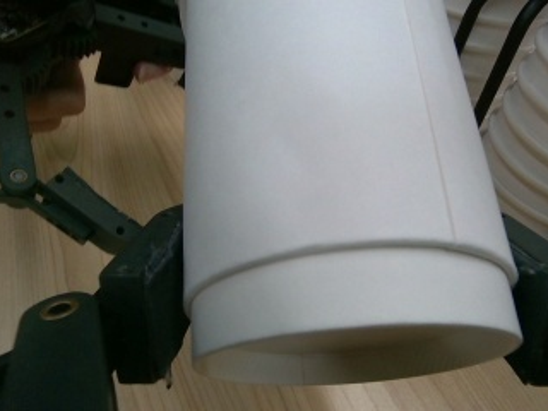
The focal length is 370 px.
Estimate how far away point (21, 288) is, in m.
0.19
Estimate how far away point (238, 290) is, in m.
0.06
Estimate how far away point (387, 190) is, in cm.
6.0
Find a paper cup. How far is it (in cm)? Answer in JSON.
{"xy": [350, 269], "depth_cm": 5.6}
